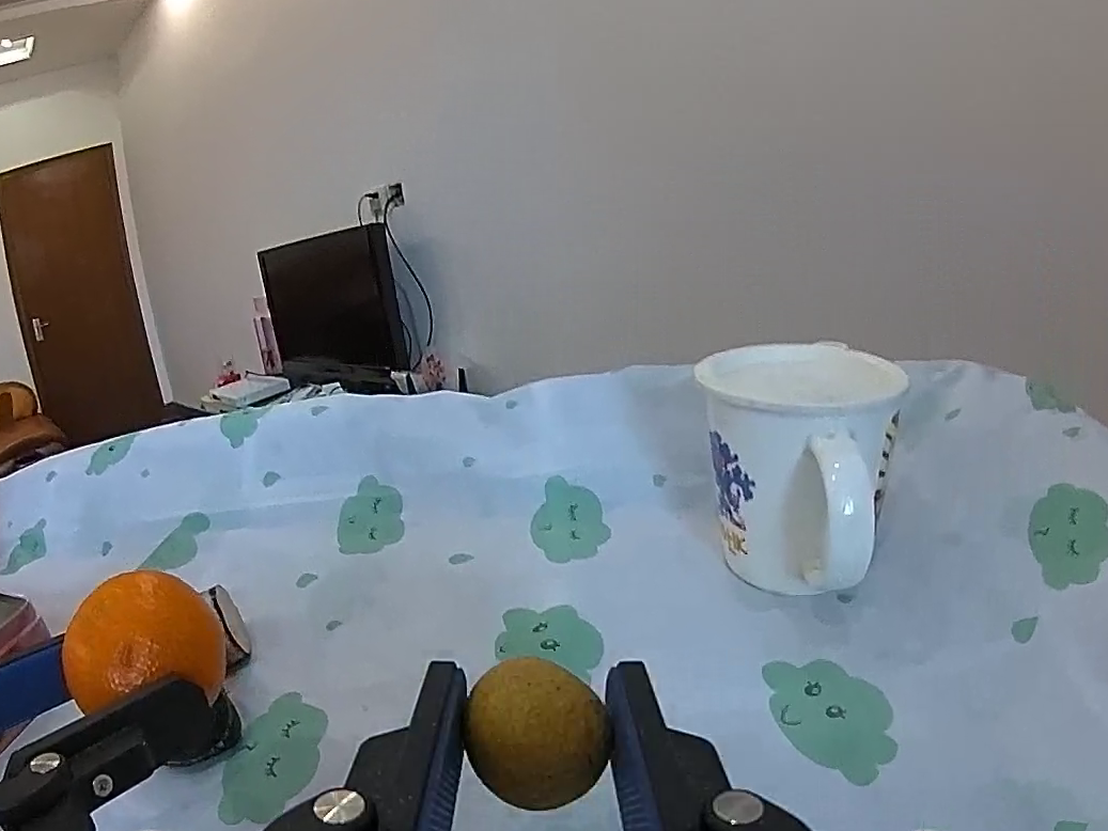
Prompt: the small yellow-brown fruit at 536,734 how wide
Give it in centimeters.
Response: 2.6 cm

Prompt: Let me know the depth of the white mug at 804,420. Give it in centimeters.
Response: 23.8 cm

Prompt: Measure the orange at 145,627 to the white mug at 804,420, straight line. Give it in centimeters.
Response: 23.1 cm

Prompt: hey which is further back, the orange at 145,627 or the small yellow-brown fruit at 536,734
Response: the orange

